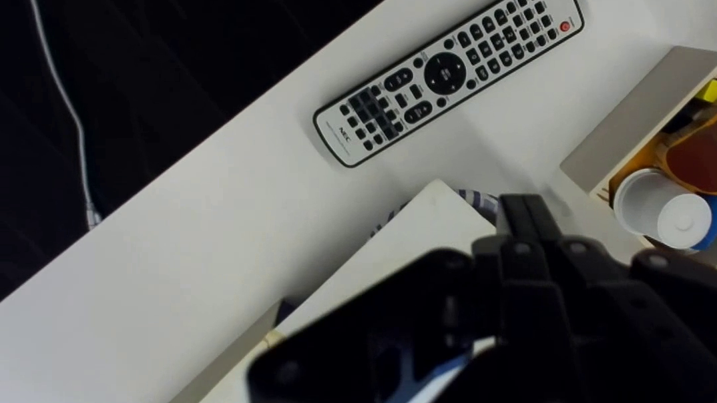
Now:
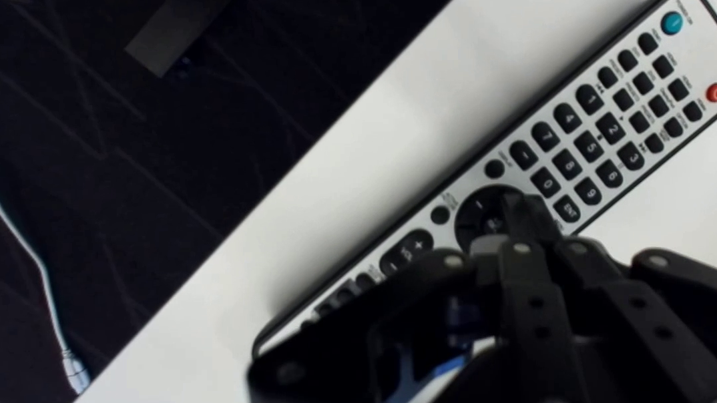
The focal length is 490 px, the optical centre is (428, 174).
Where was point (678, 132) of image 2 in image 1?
[543, 43]
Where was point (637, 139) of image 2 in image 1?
[522, 42]
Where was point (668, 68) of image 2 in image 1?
[542, 9]
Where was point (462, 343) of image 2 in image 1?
on the gripper
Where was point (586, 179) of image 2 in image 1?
[493, 58]
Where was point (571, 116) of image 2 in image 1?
[490, 24]
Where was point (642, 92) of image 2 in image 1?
[527, 18]
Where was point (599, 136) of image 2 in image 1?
[503, 37]
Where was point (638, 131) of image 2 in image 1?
[523, 38]
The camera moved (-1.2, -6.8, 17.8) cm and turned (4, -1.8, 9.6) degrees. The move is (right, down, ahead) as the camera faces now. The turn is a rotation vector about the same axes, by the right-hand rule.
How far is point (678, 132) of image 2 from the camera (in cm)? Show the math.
In image 1: (543, 43)
Lens distortion: small
With the camera's turn undone = (543, 43) rotated by (-4, 1.8, -9.6) degrees = (537, 60)
Shift in x = 537 - 678 = -141 px
Pixels from centre = 537 - 428 = 109 px
Depth = (focal length × move right - pixels from centre × move ahead) / shift = (490 × (-1.2) - 109 × 17.8) / (-141) = (-588 - 1940.2) / (-141) = -2528.2 / (-141) = 17.9 cm
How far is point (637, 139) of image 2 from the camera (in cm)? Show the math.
In image 1: (522, 42)
Lens distortion: small
With the camera's turn undone = (522, 42) rotated by (-4, 1.8, -9.6) degrees = (516, 62)
Shift in x = 516 - 637 = -121 px
Pixels from centre = 516 - 428 = 88 px
Depth = (focal length × move right - pixels from centre × move ahead) / shift = (490 × (-1.2) - 88 × 17.8) / (-121) = (-588 - 1566.4) / (-121) = -2154.4 / (-121) = 17.8 cm
